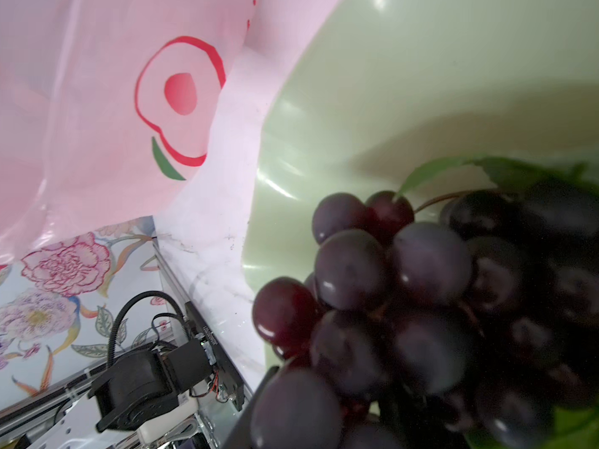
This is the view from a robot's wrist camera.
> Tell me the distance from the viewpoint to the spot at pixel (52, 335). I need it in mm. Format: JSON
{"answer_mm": 657}
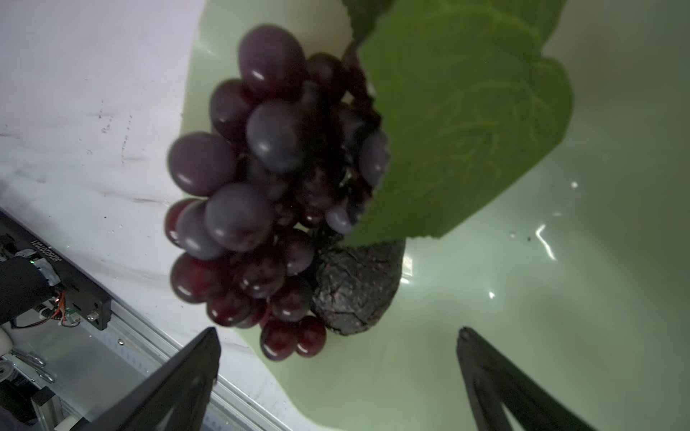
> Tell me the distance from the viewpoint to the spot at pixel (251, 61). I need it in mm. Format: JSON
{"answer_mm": 62}
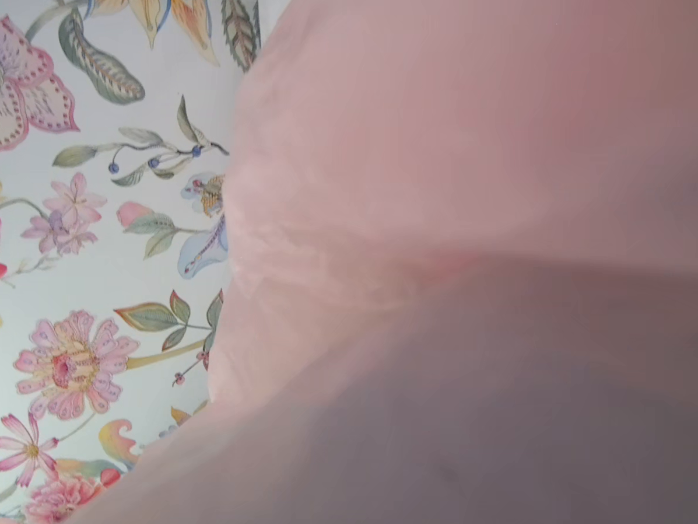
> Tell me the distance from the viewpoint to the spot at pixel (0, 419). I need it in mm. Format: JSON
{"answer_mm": 480}
